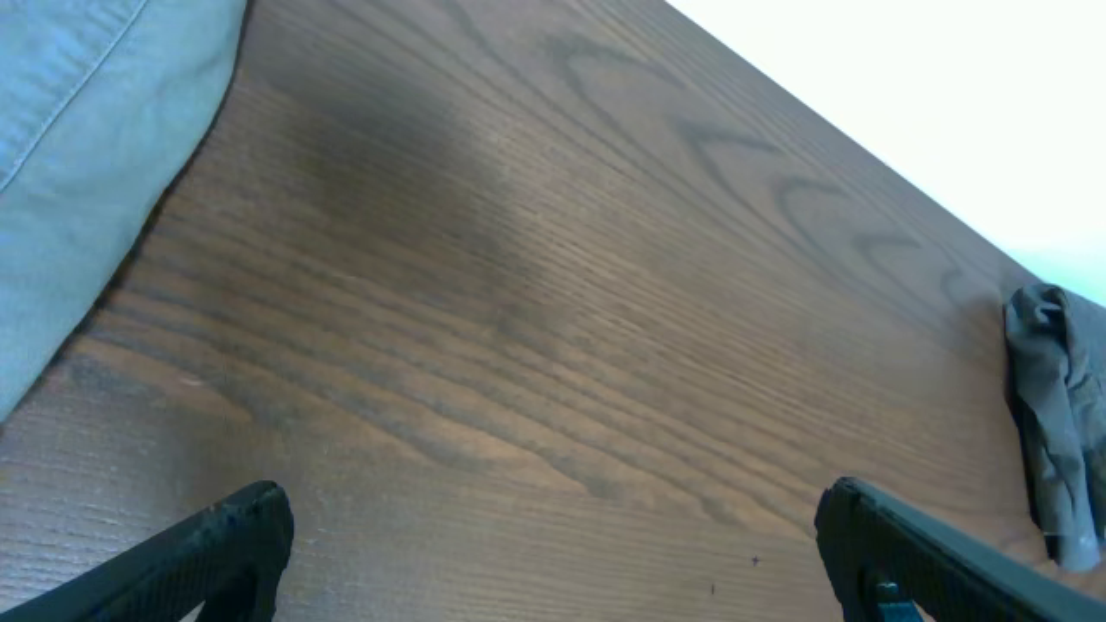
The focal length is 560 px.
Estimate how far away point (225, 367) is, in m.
0.220
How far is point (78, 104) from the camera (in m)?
0.193
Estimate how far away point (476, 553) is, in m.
0.256
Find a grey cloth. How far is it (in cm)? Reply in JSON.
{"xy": [1055, 320], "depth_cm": 55.7}
